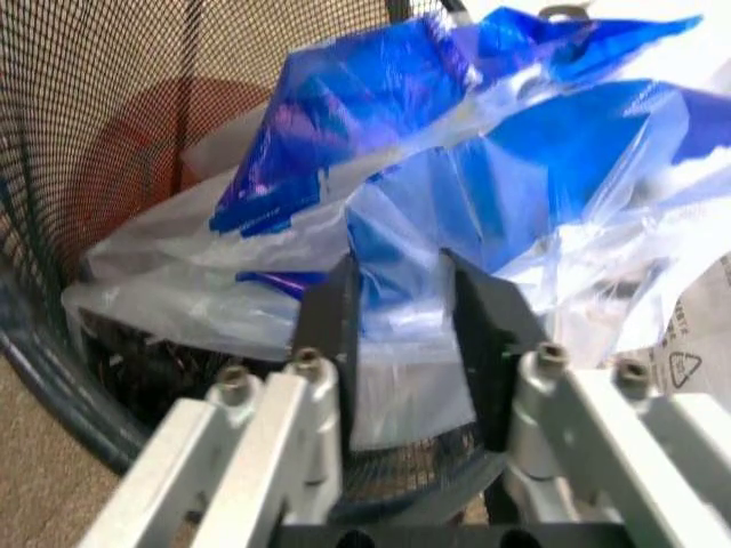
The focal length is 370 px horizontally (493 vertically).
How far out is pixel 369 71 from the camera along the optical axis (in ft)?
0.491

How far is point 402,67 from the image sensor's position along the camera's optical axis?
0.151 m

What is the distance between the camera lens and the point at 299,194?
0.145 meters

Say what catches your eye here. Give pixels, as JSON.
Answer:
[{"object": "garbage bag", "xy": [457, 150]}]

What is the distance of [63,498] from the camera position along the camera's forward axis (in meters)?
0.258

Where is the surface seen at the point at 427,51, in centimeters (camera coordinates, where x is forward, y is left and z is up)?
(15.2, -2.7, 6.9)

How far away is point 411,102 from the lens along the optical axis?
0.148 meters

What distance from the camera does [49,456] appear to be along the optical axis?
0.863ft

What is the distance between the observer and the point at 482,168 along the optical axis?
0.460 ft

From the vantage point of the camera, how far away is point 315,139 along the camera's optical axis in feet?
0.476
